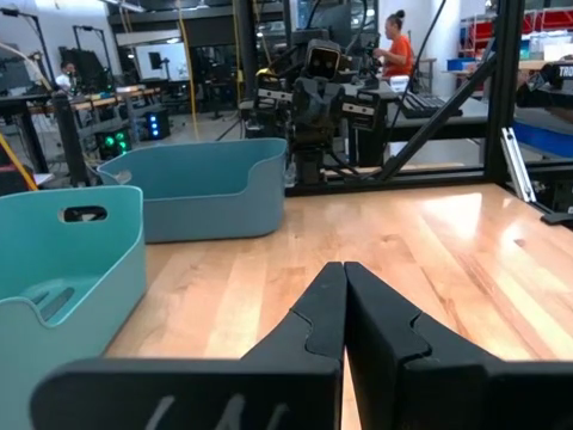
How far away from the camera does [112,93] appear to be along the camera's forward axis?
4.322 meters

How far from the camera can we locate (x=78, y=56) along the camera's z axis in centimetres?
416.6

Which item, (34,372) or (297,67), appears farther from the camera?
(297,67)

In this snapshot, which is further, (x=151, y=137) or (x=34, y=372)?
(x=151, y=137)

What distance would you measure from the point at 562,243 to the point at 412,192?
0.284 meters

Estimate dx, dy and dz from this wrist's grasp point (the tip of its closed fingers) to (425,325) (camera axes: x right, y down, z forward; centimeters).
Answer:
(0.8, -0.1, -4.1)

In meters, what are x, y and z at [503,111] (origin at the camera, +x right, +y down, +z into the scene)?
(0.390, -0.185, 0.671)

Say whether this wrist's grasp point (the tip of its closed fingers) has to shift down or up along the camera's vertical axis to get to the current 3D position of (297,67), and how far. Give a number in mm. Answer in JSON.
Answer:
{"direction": "up", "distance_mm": 255}

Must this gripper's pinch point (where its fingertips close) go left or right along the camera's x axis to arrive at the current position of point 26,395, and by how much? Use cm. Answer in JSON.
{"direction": "left", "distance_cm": 19.5}

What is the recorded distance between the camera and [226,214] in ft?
1.870

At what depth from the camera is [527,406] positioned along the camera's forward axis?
0.113ft

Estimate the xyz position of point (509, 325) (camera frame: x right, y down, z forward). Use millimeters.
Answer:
(209, 104, 348)

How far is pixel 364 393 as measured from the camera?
8.3cm

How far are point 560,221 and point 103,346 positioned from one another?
601 millimetres

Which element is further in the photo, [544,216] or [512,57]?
[512,57]

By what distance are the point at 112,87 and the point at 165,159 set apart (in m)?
4.196

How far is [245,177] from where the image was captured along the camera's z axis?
28.42 inches

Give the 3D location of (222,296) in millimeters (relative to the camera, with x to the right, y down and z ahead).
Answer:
(-73, 95, 450)

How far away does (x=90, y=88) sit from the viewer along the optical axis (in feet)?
13.893

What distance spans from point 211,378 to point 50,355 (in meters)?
0.308

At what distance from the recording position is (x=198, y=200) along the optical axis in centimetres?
56.0

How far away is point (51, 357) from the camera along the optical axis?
0.937 feet

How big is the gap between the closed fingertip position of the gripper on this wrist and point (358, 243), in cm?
44.8

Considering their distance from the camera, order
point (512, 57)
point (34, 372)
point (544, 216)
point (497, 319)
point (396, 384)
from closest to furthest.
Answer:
1. point (396, 384)
2. point (34, 372)
3. point (497, 319)
4. point (544, 216)
5. point (512, 57)

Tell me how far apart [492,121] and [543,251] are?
0.314m

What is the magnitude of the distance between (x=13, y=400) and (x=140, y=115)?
15.624ft

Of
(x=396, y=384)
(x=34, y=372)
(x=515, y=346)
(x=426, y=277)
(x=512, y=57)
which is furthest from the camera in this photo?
(x=512, y=57)
